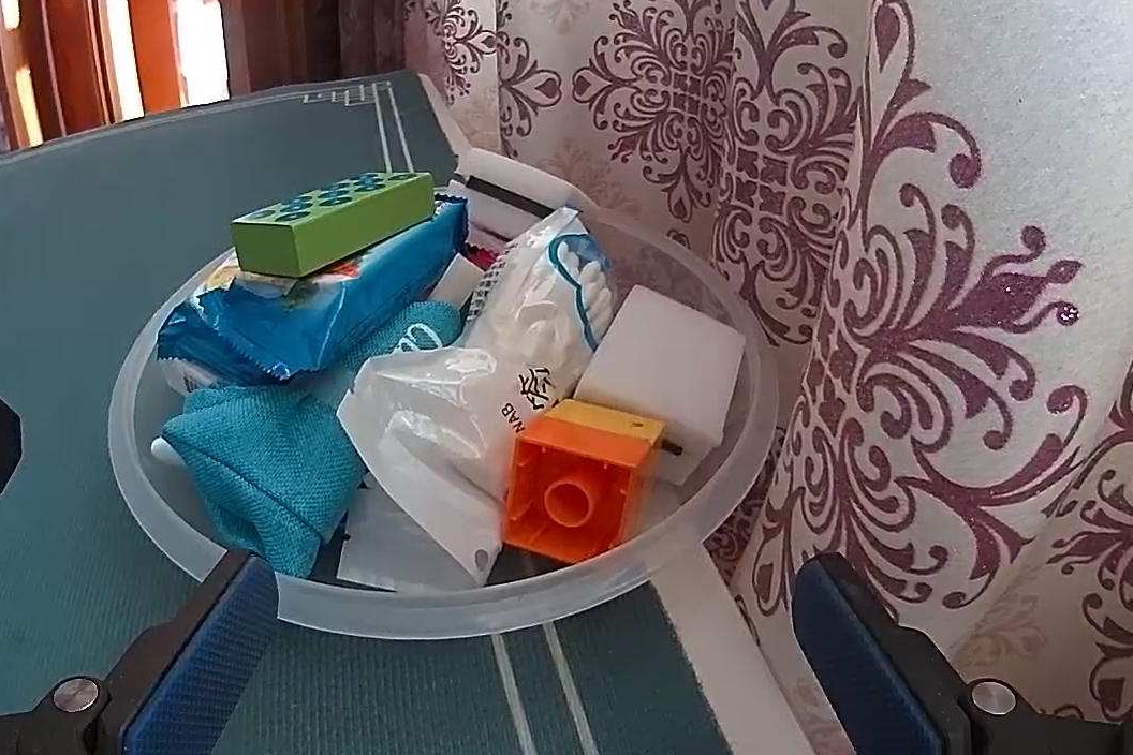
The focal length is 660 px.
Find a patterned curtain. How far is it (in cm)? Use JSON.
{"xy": [1013, 284], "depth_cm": 7.8}
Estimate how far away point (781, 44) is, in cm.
18.4
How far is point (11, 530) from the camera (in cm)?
18.0
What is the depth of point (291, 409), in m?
0.17
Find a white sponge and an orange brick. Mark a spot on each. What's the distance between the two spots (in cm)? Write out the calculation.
White sponge: pixel (662, 351), depth ≈ 20.6 cm
Orange brick: pixel (577, 487), depth ≈ 16.7 cm
Difference in the image plane ≈ 4.6 cm
Depth difference = 20.6 − 16.7 = 3.9 cm
Total distance = √(difference in the image plane² + depth difference²) = √(4.6² + 3.9²) = 6.0 cm
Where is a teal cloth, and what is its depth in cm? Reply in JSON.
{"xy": [256, 457], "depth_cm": 16.2}
